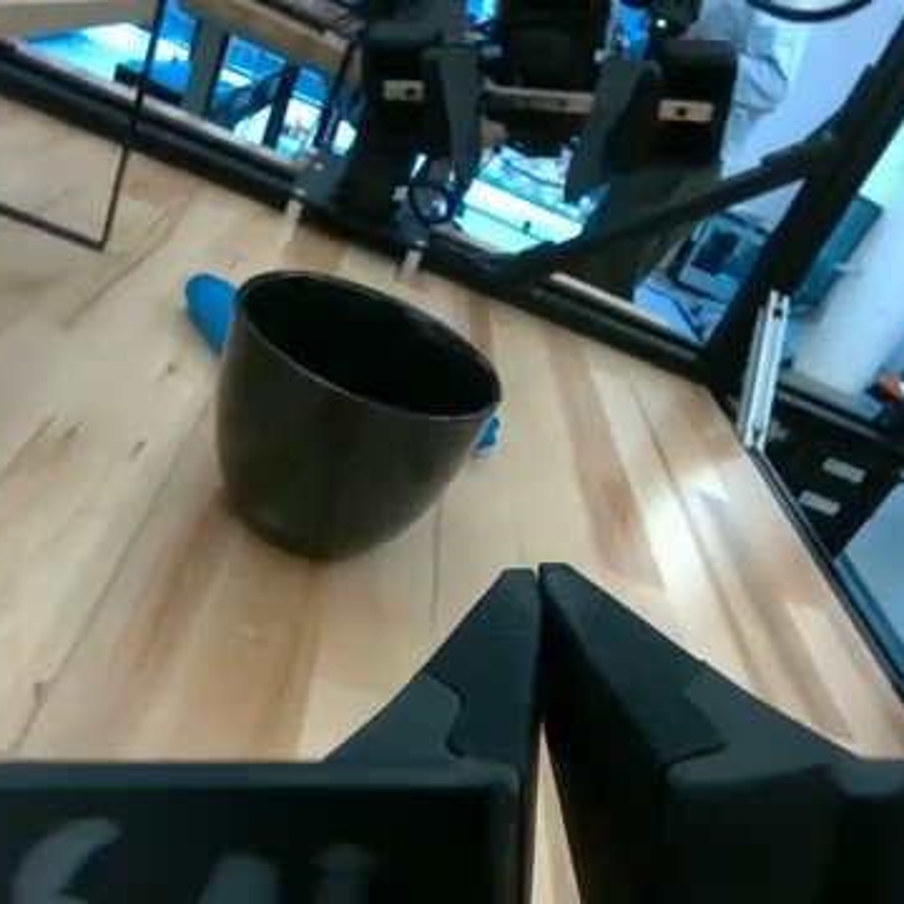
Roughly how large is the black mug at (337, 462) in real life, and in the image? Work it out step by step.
Physical size ≈ 12.2 cm
Opposite edges: (311, 557), (383, 295)
Size in pixels = √((383 − 311)² + (557 − 295)²) = 272 px
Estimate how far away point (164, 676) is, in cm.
26.3
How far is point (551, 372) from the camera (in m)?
0.643
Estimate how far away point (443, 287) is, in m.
0.711
